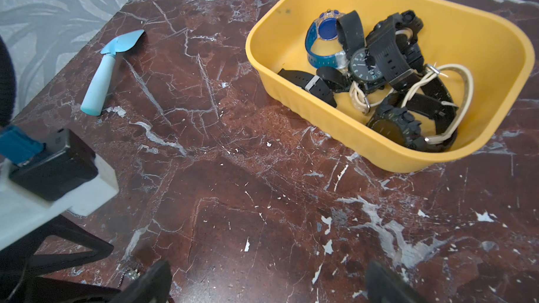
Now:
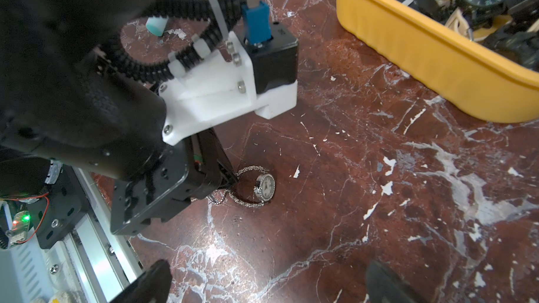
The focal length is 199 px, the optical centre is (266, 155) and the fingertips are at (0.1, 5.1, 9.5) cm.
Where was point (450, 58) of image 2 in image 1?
[350, 130]
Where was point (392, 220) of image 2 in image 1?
[337, 279]
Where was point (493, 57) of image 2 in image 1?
[377, 136]
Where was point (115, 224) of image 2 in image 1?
out of view
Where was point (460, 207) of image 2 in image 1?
[388, 255]
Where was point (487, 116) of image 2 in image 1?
[392, 170]
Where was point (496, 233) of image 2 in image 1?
[419, 274]
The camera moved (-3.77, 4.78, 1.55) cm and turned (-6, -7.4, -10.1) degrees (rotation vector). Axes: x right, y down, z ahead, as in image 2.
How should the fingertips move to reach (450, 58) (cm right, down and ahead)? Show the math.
Match in image 1: (350, 130)
Lens distortion: small
Without the rotation = (350, 130) rotated by (6, 7.4, 10.1) degrees = (389, 125)
Parallax in y = 125 - 58 = 67 px
Pixels from centre = 125 - 155 = -30 px
Depth = (focal length * move down - pixels from centre * move ahead) / parallax = (199 * 4.78 - (-30) * 1.55) / 67 = (951.22 - (-46.5)) / 67 = 997.72 / 67 = 14.9 cm
Right of the camera ≈ 13.8 cm
Down from the camera ≈ -6.9 cm
Offset = (right, down, depth) - fingertips = (13.8, -6.9, 14.9) - (0.1, 5.1, 9.5) = (13.7, -12.0, 5.4) cm
Would the fingertips close on that exact spot? no
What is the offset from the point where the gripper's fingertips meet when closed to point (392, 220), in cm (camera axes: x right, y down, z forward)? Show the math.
Match in image 1: (337, 279)
Lens distortion: small
Without the rotation = (337, 279) rotated by (6, 7.4, 10.1) degrees = (341, 269)
Parallax in x = 341 - 392 = -51 px
Pixels from centre = 341 - 266 = 75 px
Depth = (focal length * move right - pixels from centre * move ahead) / parallax = (199 * (-3.77) - 75 * 1.55) / (-51) = (-750.23 - 116.25) / (-51) = -866.48 / (-51) = 17.0 cm
Right of the camera ≈ 10.8 cm
Down from the camera ≈ 5.1 cm
Offset = (right, down, depth) - fingertips = (10.8, 5.1, 17.0) - (0.1, 5.1, 9.5) = (10.7, 0.0, 7.5) cm
Would the fingertips close on that exact spot? no
